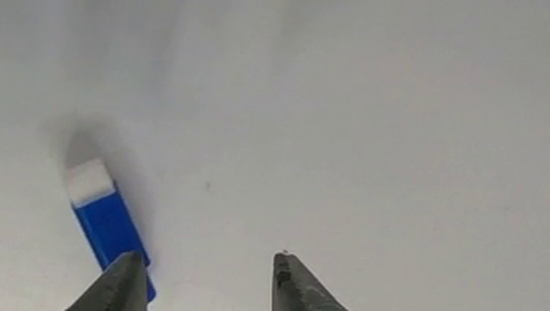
**Question:** For this image, determine the depth of the spot at (515, 72).
**Answer:** 21.4 cm.

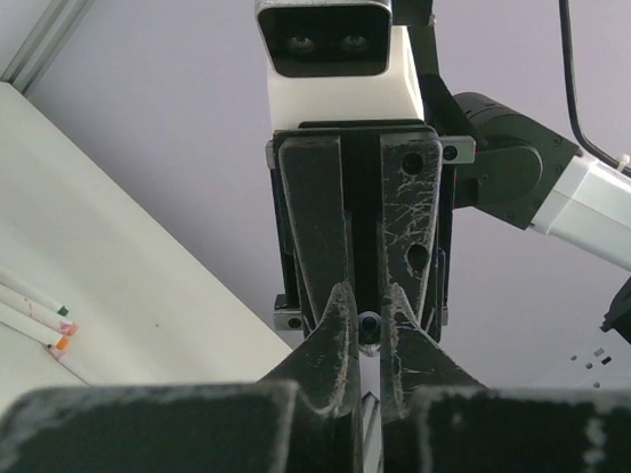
**Question:** For this image, determine the depth of the spot at (437, 131).
**Answer:** 24.9 cm.

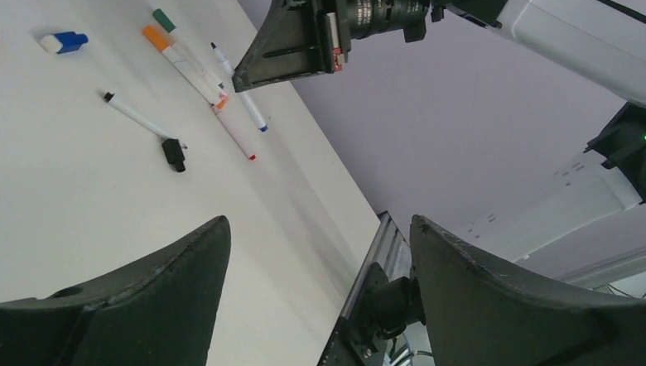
**Question:** For this image, determine the depth of the spot at (404, 339).
**Answer:** 54.8 cm.

